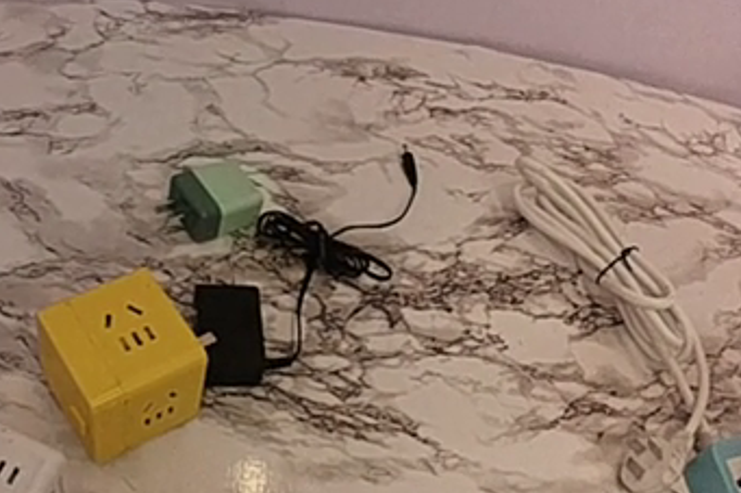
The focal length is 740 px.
Is the green adapter @ (216, 200) too broad to fit between fingers with a 10cm opening? True or false?
false

Holding the camera still, in which sideways direction must the black adapter @ (231, 333) be moved to be centred in the image?
right

Moving the green adapter @ (216, 200) toward the black adapter @ (231, 333): up or down, as seen in the picture?
down

To get the yellow cube socket onto the green adapter @ (216, 200), is the required image direction down or up?
up

